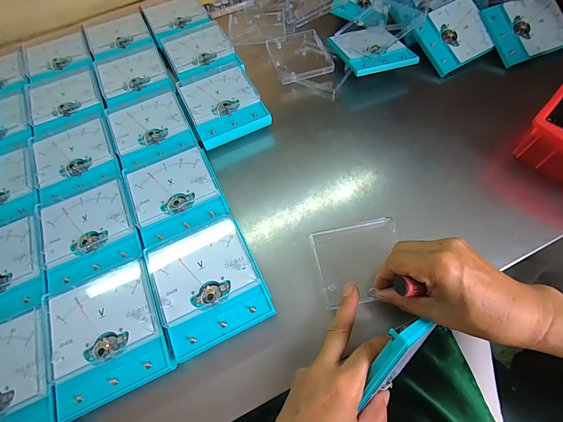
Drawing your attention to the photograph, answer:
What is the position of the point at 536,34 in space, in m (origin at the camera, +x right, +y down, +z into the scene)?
(0.377, -0.261, 0.432)

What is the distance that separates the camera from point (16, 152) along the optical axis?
38.6 centimetres

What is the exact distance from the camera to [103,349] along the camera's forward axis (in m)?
0.263

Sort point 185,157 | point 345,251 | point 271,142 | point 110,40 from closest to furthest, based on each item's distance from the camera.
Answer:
point 345,251, point 185,157, point 271,142, point 110,40

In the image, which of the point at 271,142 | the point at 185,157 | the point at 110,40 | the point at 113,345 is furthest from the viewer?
the point at 110,40

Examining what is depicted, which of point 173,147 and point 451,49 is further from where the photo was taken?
point 451,49

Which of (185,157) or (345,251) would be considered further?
(185,157)

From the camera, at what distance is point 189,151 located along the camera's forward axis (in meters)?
0.366

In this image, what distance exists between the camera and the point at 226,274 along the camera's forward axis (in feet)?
0.960

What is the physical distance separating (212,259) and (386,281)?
0.171m

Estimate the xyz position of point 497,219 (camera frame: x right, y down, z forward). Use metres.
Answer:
(0.255, 0.010, 0.345)

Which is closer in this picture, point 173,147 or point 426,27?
point 173,147

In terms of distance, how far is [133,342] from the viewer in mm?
270

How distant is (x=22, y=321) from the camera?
0.284 m

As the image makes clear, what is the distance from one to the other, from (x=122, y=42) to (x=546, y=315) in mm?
630

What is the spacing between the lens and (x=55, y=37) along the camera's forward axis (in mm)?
492

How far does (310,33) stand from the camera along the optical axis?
1.585ft

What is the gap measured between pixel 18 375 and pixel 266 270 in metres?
0.241

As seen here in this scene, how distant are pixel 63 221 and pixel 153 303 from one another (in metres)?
0.155

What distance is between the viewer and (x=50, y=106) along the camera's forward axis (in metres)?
0.419

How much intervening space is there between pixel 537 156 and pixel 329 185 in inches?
9.65

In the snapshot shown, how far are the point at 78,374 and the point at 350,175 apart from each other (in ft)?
1.144

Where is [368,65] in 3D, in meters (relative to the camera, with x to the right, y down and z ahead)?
(0.124, -0.209, 0.417)
